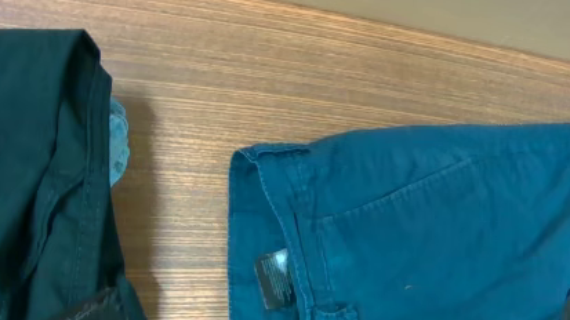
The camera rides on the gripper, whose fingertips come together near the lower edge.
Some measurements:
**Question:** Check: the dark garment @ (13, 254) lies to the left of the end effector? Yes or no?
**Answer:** yes

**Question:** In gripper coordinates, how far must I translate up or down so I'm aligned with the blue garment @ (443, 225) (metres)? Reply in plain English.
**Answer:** For the arm to point straight at the blue garment @ (443, 225), its up/down shift in the gripper frame is 0.129 metres down.

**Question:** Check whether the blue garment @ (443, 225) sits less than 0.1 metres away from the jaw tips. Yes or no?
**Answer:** no

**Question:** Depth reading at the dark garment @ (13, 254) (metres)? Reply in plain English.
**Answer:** The estimated depth of the dark garment @ (13, 254) from the camera is 0.218 metres.

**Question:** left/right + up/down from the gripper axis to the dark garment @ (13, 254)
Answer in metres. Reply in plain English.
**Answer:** To center the dark garment @ (13, 254) on the tool axis, the gripper moves 0.164 metres left and 0.069 metres down.

